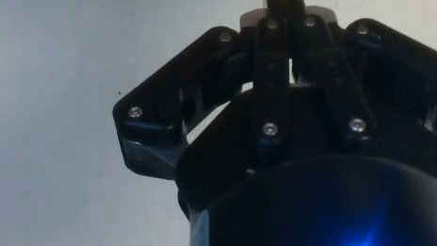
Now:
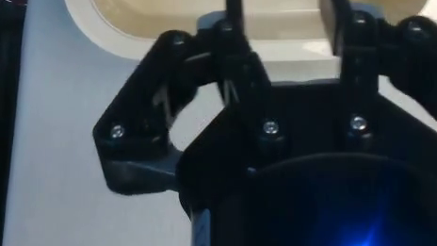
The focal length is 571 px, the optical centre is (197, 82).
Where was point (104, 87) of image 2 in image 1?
[7, 22]
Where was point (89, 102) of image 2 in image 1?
out of view
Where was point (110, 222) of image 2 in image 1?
[55, 217]
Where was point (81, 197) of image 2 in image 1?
[6, 186]
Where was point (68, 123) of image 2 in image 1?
out of view
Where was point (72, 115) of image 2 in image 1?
out of view
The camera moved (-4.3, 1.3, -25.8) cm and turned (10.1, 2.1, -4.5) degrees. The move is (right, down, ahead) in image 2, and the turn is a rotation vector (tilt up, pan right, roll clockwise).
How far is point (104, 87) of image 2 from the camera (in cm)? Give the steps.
In image 1: (7, 22)
Lens distortion: small
Corrected for the turn = (7, 22) rotated by (-10.1, -2.1, 4.5) degrees = (-14, 107)
Parallax in x = -14 - 104 = -118 px
Pixels from centre = -14 - 197 = -211 px
Depth = (focal length * move right - pixels from centre * move ahead) / parallax = (571 * (-4.3) - (-211) * (-25.8)) / (-118) = (-2455.3 - 5443.8) / (-118) = -7899.1 / (-118) = 66.9 cm
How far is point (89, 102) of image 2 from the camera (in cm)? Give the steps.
In image 1: out of view, so can't triangulate
Depth: about 68.1 cm
